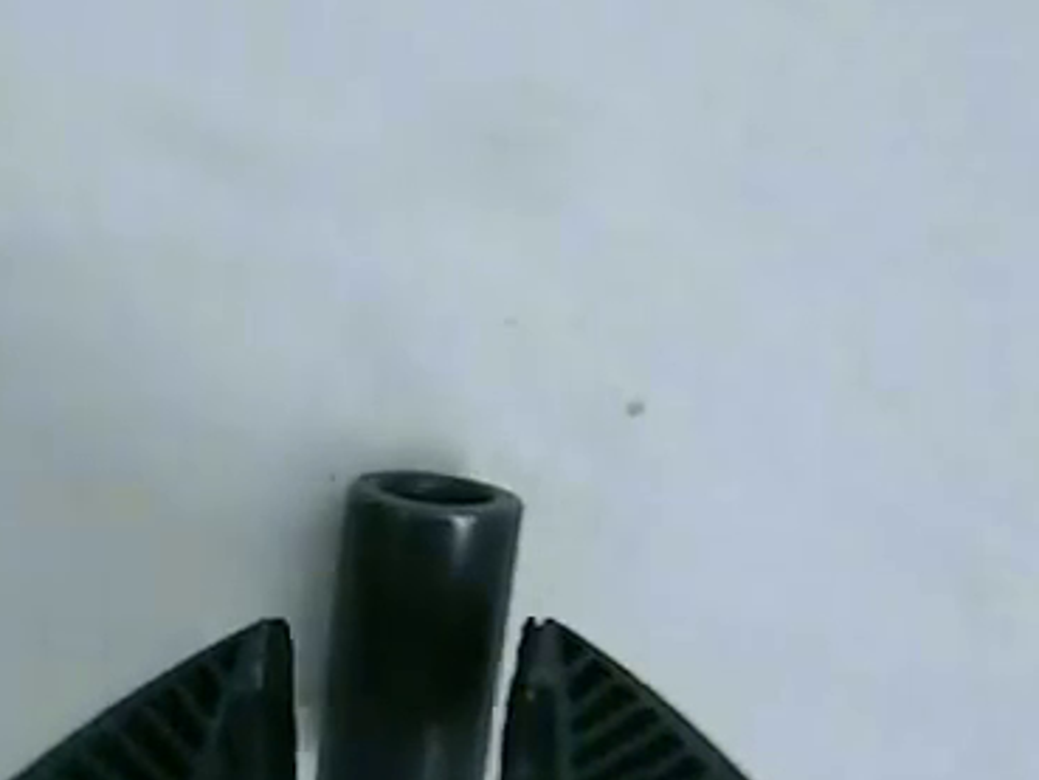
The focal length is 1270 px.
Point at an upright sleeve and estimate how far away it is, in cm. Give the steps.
Location: (415, 584)
Endpoints: (328, 642), (498, 665)
Size in pixels = √((498 - 328)² + (665 - 642)²) = 172 px
Real size ≈ 1.7 cm
Depth = focal length × real size / size in pixels = 1270 × 1.7 / 172 = 12.6 cm
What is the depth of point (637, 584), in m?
0.14
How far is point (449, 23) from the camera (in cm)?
12.6
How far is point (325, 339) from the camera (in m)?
0.13
